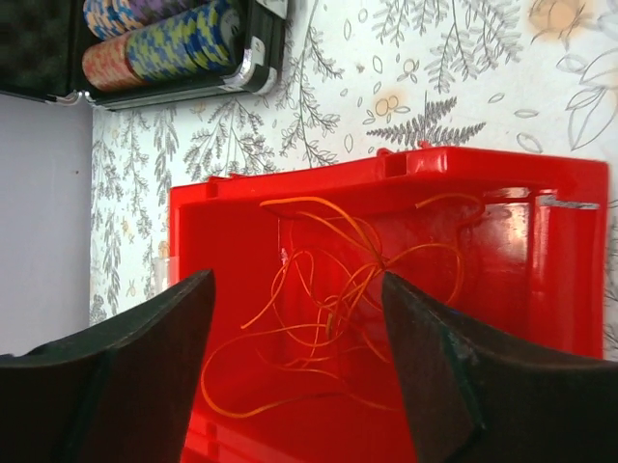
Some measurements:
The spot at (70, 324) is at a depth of 40.7 centimeters.
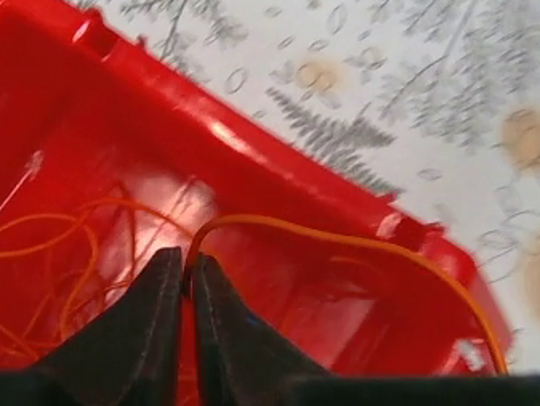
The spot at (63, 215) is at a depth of 21.6 centimeters.
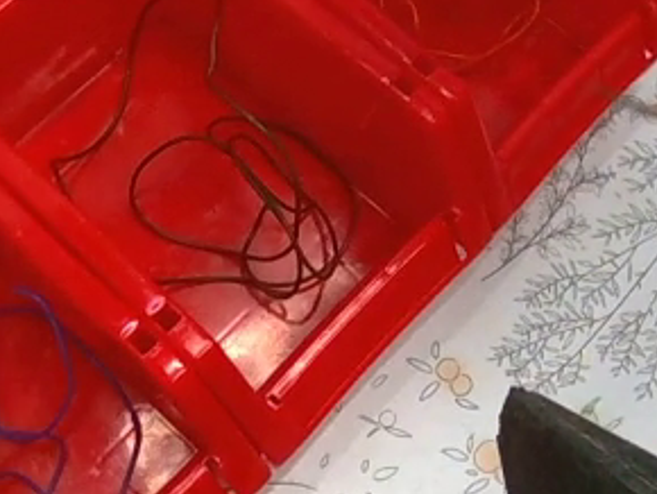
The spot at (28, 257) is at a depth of 26.8 centimeters.
